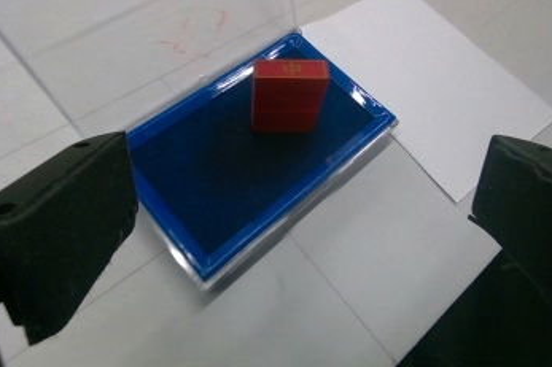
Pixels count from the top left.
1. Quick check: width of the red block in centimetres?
3.1 centimetres.
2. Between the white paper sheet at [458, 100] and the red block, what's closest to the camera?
The red block.
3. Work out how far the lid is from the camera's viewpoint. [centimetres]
16.8 centimetres.
